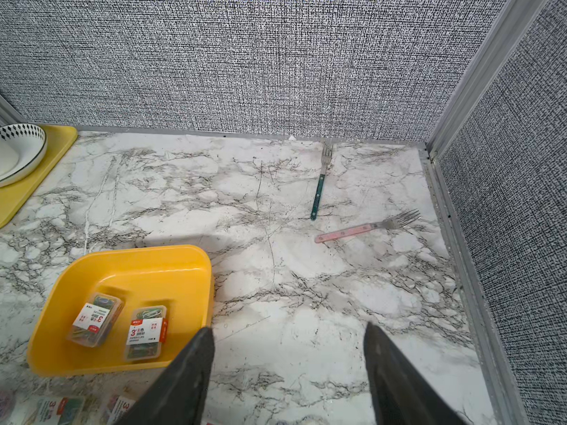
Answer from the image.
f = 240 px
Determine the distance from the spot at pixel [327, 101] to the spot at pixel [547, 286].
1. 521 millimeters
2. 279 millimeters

1

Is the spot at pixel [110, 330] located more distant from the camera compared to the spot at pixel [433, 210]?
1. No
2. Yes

1

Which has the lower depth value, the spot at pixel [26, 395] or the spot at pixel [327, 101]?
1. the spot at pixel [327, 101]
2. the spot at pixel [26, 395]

2

